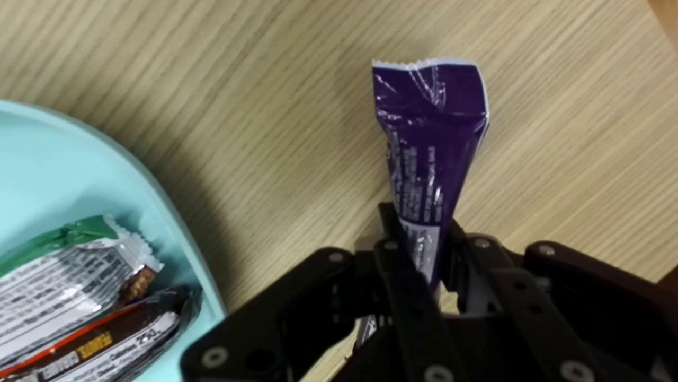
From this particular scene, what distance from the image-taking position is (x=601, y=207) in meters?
0.21

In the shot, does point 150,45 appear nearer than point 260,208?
Yes

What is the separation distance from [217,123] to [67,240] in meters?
0.07

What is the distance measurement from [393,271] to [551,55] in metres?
0.14

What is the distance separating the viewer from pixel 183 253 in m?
0.18

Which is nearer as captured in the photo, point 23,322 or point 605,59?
point 23,322

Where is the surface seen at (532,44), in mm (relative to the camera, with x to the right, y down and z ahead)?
(86, -66, 176)

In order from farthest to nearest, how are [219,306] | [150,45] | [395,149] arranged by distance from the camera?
[219,306]
[150,45]
[395,149]

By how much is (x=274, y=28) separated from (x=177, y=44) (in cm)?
3.8

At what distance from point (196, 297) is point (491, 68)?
17.3 cm

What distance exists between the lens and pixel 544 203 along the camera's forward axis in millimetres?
208

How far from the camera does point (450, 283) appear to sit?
13.5 cm

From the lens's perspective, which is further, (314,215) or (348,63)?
(314,215)

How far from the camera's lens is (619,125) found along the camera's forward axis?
0.649 feet

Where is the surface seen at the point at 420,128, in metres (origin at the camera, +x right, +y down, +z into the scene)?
(0.025, -0.020, 0.124)

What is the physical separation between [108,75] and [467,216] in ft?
0.58

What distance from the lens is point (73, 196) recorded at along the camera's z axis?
6.62 inches

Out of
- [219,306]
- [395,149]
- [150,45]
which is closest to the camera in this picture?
[395,149]

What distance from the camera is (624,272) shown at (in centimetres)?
10.7

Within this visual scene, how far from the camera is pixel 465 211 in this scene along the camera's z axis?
0.20 m

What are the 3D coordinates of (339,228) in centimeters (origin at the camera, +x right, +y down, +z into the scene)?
(-0.1, 1.9, 19.5)

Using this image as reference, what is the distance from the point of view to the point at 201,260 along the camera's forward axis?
0.17 meters

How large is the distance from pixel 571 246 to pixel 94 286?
0.788 ft
